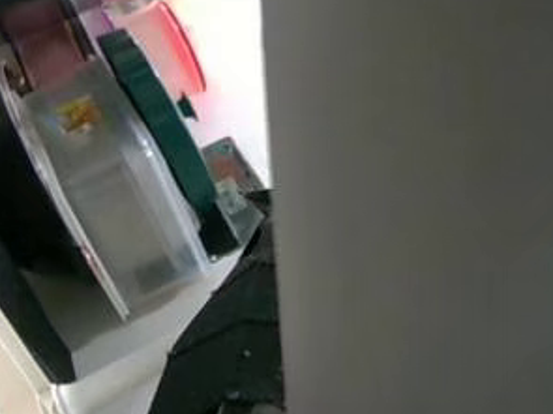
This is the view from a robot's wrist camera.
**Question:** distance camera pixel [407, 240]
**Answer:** It's roughly 0.050 m from the lens.

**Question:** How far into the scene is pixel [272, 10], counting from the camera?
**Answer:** Roughly 0.051 m from the viewpoint.

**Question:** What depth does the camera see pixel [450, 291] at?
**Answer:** It's about 0.051 m away.

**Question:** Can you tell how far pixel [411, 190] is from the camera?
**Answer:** That's 0.049 m.

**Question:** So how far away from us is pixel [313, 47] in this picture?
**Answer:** 0.049 m or so.

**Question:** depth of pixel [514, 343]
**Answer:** The camera is 0.051 m from pixel [514, 343].

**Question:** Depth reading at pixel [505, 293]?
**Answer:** Estimated at 0.050 m.

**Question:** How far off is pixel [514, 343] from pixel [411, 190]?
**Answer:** Around 0.013 m, point to point.

